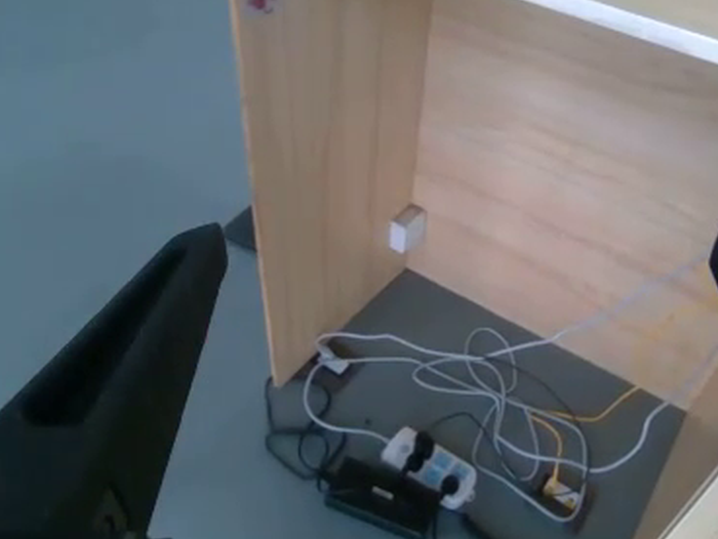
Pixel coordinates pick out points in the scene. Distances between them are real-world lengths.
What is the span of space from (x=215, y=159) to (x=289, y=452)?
2.988ft

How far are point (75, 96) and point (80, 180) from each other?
15.61 inches

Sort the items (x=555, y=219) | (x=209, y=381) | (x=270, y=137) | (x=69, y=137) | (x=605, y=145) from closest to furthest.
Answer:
1. (x=270, y=137)
2. (x=605, y=145)
3. (x=555, y=219)
4. (x=209, y=381)
5. (x=69, y=137)

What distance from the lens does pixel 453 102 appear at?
1.184 metres

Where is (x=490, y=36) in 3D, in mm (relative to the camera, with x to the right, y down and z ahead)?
(229, -398, 1069)

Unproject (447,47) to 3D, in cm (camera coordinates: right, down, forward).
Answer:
(16.3, -39.6, 112.8)

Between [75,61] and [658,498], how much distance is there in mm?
2068

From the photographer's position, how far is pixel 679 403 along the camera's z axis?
1268 millimetres

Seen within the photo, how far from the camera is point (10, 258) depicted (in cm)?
156.3

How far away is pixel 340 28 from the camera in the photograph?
0.950 metres

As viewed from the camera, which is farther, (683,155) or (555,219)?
(555,219)

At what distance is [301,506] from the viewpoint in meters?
1.155

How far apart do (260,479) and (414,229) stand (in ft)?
1.947

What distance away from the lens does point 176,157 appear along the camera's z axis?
1.816m

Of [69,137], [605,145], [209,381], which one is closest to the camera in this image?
[605,145]

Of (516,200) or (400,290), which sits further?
(400,290)

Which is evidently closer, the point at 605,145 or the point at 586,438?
the point at 605,145

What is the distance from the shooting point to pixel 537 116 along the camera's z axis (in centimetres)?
110.3

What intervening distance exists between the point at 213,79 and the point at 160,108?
0.664 feet

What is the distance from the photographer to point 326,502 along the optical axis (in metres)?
1.142

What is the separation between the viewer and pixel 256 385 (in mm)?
1329

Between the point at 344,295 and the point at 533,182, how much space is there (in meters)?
0.461

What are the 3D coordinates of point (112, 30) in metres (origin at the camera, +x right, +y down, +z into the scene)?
(-0.823, -0.808, 2.250)
